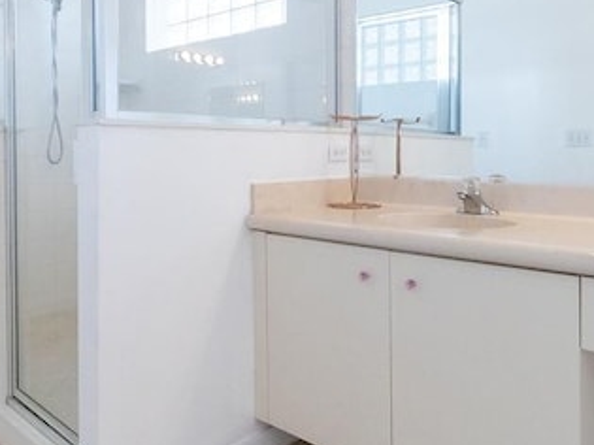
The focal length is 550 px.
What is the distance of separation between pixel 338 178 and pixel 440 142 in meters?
0.40

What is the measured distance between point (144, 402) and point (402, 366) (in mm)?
713

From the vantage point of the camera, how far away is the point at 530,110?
1.68m

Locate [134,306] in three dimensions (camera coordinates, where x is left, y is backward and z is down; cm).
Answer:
(43, -153, 22)

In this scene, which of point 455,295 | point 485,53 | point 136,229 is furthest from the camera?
point 485,53

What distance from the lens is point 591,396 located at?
1153 mm

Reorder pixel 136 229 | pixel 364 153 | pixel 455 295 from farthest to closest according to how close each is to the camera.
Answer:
1. pixel 364 153
2. pixel 136 229
3. pixel 455 295

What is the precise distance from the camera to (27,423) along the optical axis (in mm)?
1930

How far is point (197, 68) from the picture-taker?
2.18 m

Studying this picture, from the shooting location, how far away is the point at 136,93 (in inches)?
65.1

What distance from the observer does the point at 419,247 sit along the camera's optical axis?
131cm

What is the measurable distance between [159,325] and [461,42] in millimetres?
1349

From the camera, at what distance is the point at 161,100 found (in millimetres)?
1821

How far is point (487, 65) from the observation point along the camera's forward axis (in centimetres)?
178

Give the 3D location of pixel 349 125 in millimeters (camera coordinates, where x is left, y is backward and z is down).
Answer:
(-208, -2077, -380)

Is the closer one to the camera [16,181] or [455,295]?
[455,295]

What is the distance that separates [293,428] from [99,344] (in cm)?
64

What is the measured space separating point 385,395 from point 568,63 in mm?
1115

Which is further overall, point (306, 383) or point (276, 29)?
point (276, 29)

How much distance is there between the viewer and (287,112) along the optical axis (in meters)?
2.14

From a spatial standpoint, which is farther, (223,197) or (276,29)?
(276,29)

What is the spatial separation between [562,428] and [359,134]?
50.2 inches

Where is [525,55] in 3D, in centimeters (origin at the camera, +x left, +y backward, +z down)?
(-74, -168, -54)
